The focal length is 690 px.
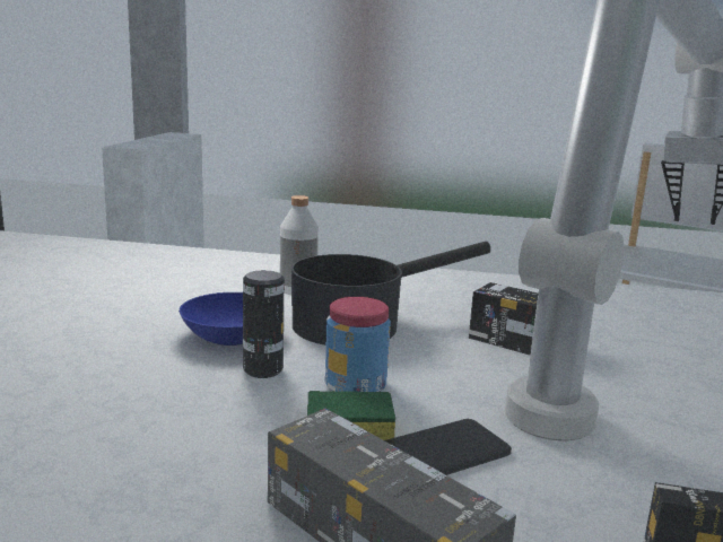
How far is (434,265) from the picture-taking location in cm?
111.0

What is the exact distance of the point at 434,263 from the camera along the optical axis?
110.8 centimetres

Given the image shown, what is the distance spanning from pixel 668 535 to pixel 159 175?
2247 millimetres

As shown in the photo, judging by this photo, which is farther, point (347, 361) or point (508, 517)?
point (347, 361)

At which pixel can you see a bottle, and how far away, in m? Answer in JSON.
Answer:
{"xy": [297, 237], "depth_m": 1.191}

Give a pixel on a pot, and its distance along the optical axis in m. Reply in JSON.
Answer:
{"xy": [356, 272], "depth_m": 1.148}

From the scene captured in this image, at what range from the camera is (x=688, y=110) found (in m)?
1.102

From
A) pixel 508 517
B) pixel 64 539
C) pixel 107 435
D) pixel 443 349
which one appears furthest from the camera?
pixel 443 349

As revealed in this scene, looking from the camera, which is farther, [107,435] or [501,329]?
[501,329]

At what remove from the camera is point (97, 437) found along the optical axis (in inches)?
29.42

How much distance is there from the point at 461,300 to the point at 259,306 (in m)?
0.478

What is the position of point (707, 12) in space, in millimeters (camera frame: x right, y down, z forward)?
(445, -332, 890)

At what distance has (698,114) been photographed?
42.88 inches

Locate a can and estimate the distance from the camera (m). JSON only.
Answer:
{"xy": [263, 323], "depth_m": 0.876}

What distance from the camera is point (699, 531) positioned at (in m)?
0.538

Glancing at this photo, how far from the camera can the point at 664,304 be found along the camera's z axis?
1.270 meters

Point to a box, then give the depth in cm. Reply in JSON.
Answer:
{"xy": [504, 316], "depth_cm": 102.4}

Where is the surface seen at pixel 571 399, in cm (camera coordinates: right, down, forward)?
(24.0, 14.7, 79.3)

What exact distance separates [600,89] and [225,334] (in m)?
0.569

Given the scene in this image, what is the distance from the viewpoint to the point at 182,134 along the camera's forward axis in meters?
2.801

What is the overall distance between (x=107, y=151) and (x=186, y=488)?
192.2 centimetres
